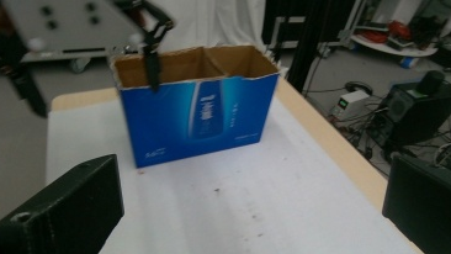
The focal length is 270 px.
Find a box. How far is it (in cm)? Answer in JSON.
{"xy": [192, 120], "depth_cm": 43.3}
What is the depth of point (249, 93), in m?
0.44
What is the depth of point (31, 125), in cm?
142.2
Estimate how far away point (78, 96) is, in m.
0.61
